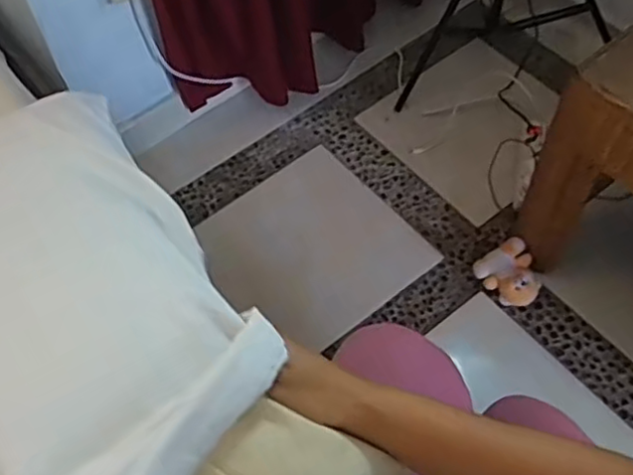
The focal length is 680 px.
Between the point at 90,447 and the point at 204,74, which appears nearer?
the point at 90,447

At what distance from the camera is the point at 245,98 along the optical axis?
5.392ft

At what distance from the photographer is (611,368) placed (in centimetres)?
120.0

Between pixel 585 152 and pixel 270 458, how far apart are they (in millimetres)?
829

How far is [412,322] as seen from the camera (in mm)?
1300

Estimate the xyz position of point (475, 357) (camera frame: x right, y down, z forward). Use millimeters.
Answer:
(291, 221, 1232)

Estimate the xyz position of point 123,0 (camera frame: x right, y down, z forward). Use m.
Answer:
(-0.359, -0.436, 1.297)

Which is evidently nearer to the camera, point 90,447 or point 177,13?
point 90,447

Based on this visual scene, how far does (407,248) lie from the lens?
4.519ft

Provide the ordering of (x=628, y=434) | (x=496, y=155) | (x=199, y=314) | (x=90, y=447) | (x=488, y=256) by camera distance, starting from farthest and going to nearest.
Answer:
(x=496, y=155) → (x=488, y=256) → (x=628, y=434) → (x=199, y=314) → (x=90, y=447)

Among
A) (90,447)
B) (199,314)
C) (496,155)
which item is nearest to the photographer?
(90,447)

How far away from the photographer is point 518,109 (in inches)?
58.29

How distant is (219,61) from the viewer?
1433 mm

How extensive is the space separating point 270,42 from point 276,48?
0.022 m

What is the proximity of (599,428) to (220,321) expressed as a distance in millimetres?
951

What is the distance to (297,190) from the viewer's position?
1417 mm

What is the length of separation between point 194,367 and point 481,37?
149.3 centimetres

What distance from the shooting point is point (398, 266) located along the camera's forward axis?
1357 mm

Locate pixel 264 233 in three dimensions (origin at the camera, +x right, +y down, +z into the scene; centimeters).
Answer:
(-10.4, -0.6, 135.5)

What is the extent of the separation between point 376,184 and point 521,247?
35.6 cm

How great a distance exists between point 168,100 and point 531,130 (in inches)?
30.89

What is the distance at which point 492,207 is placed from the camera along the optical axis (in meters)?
1.418

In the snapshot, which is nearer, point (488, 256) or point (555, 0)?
point (488, 256)
